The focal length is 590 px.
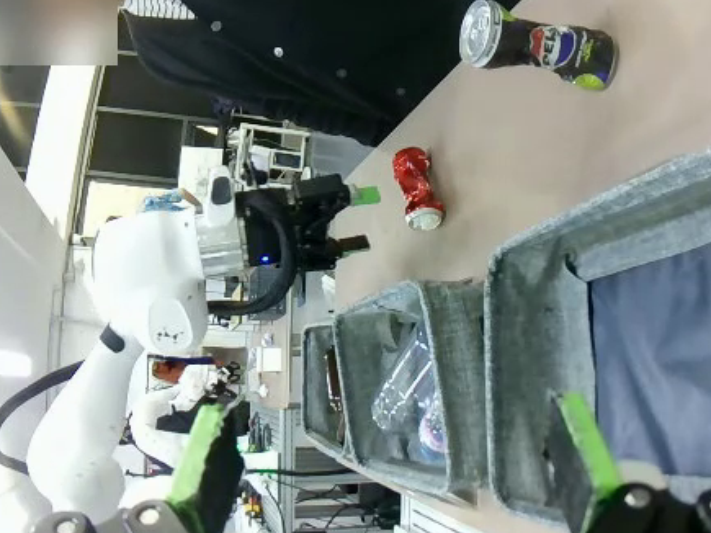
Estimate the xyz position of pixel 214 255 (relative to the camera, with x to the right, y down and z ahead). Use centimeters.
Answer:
(-15.7, -1.1, 64.3)

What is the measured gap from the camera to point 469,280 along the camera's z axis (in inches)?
25.17

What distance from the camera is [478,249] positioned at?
68.2cm

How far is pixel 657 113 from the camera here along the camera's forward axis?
0.405 meters

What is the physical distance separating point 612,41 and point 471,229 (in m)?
0.300

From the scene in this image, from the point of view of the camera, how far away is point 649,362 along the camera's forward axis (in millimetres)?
400

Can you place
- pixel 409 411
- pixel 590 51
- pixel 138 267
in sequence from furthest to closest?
1. pixel 409 411
2. pixel 138 267
3. pixel 590 51

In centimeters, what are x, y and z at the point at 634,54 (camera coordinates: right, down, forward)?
(23.1, -17.5, 42.8)

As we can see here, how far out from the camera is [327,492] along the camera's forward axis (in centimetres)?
246.0

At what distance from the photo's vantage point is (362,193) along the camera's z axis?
67.9cm

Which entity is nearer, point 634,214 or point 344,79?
point 634,214

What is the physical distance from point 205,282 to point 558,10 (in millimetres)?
487

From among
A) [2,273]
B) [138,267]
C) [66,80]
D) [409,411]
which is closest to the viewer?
[138,267]

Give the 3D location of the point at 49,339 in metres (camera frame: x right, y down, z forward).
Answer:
(-2.865, 0.698, 4.981)

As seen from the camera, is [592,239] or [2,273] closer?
[592,239]

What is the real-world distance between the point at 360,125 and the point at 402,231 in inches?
8.90

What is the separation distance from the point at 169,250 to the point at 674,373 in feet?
1.687

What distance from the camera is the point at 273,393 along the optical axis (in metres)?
2.545

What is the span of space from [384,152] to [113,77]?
5315 millimetres

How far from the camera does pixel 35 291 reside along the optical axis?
4523 mm

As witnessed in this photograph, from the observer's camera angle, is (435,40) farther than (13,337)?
No

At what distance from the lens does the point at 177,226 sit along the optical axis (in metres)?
0.642

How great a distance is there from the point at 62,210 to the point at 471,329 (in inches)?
211.98
